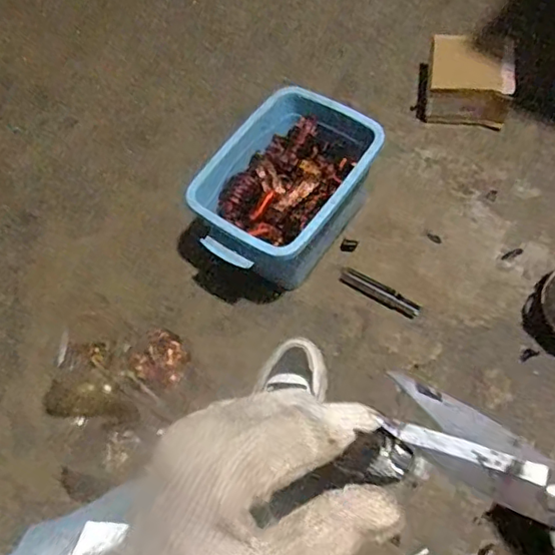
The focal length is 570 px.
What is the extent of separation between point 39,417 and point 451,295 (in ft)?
2.105

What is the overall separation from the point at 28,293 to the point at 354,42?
747 millimetres

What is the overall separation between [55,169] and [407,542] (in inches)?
33.61

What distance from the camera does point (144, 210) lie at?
0.969 metres

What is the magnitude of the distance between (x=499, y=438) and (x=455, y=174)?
78.3 cm

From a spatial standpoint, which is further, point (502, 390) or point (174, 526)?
point (502, 390)

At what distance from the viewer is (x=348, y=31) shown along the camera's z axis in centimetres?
110.4

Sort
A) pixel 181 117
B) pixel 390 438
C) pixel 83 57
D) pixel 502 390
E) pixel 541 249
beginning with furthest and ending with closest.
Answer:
pixel 83 57
pixel 181 117
pixel 541 249
pixel 502 390
pixel 390 438

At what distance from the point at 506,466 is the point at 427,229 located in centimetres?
71.3

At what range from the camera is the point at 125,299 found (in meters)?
0.908

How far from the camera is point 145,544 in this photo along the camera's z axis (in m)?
0.211

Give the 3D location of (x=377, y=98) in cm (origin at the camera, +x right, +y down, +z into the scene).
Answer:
(18.0, -32.3, 102.3)

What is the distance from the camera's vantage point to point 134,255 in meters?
0.937

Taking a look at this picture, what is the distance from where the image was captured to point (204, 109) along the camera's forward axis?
1081 mm

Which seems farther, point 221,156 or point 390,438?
point 221,156

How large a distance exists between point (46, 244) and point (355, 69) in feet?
2.101

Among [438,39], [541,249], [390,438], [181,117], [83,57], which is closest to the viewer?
[390,438]

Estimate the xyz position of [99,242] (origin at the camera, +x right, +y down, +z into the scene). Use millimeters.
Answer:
(-297, -58, 949)

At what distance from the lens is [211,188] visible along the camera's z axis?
835 millimetres

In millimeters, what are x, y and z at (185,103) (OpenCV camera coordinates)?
(-177, -336, 1097)

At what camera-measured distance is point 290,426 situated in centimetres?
21.0

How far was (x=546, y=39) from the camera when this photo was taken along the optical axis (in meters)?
0.939
